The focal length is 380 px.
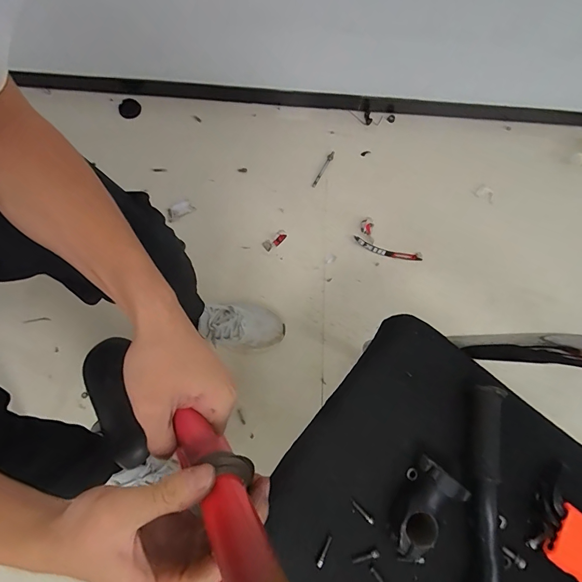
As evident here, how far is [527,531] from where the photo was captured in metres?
0.373

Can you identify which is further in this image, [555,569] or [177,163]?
[177,163]

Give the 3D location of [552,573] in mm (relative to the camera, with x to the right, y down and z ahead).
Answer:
(250, 270, 362)

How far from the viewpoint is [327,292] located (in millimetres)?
898

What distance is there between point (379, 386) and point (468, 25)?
0.603 meters

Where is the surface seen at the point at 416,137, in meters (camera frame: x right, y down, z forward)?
(0.341, -0.417, 1.025)

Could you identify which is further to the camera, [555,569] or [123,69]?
[123,69]

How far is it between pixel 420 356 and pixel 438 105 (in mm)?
848

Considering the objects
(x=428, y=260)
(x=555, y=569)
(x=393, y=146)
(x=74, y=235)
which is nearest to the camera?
(x=74, y=235)

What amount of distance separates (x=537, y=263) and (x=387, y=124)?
0.529 m

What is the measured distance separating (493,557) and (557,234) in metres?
0.886

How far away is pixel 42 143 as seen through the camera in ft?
1.004

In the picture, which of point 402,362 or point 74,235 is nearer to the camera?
point 74,235

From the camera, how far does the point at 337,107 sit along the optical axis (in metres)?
1.001

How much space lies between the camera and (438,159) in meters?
1.005

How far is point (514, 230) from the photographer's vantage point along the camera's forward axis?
96.6cm

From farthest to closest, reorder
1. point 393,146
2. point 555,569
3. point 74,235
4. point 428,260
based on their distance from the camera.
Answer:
point 393,146
point 428,260
point 555,569
point 74,235

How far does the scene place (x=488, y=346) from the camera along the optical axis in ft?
1.297

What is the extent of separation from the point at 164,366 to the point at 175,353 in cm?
1.2

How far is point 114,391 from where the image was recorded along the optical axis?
1.874 feet

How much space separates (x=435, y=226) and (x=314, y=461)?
754 mm

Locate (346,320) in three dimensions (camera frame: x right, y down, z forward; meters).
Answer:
(0.129, 0.068, 0.883)

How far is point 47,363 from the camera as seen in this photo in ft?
2.748
